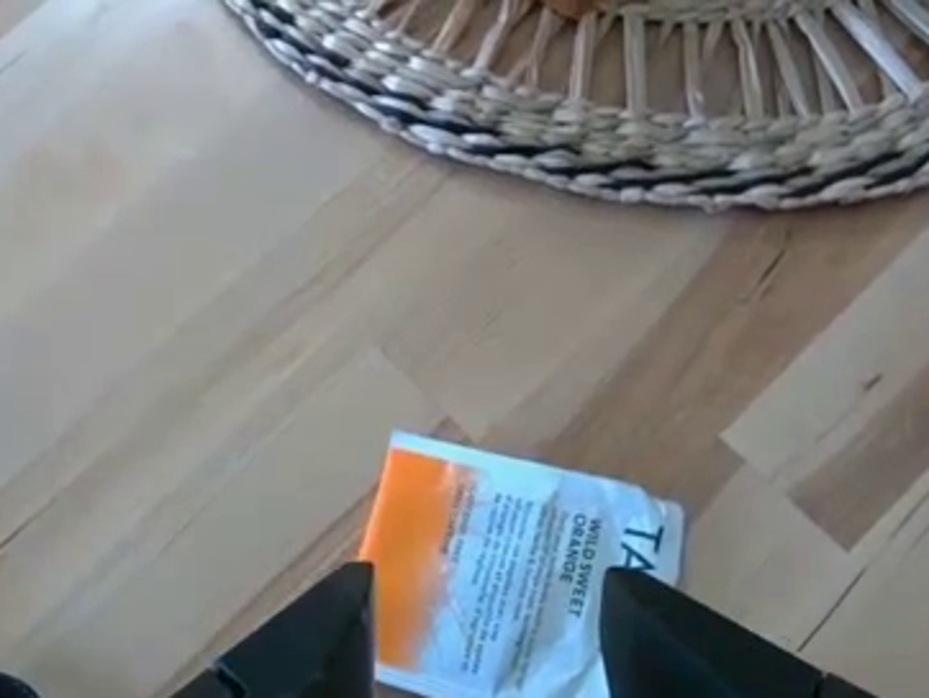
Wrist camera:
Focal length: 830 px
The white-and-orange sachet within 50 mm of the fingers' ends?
no
